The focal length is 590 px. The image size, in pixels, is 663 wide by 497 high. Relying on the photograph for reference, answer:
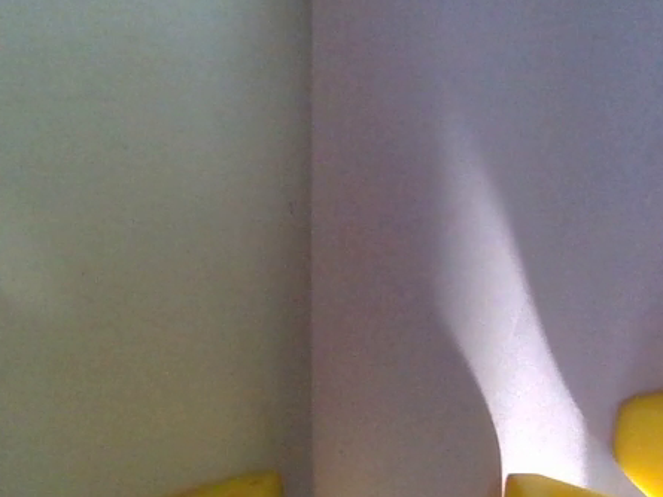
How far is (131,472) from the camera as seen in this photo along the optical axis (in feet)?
0.267

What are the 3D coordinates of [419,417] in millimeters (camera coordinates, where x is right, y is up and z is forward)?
(14, -27, 93)

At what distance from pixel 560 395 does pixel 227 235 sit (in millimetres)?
71

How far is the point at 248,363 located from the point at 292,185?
0.028m

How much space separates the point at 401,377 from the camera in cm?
9.2

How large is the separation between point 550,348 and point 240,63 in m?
0.073

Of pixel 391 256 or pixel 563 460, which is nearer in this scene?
pixel 391 256

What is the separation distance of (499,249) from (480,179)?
12mm

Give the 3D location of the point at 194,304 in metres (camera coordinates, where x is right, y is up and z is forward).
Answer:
(-0.019, -0.008, 0.084)

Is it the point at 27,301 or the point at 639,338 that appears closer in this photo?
the point at 27,301

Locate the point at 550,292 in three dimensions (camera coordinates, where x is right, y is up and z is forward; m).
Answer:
(0.040, -0.008, 0.104)

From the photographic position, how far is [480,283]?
0.095m

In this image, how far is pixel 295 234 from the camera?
91 mm

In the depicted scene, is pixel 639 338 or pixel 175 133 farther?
pixel 639 338

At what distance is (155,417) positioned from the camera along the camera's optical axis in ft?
0.270

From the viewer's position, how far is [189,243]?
83 millimetres

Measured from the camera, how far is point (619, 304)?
0.113 meters

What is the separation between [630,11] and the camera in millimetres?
102

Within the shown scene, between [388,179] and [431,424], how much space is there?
0.132ft

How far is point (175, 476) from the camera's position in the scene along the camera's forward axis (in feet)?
0.278
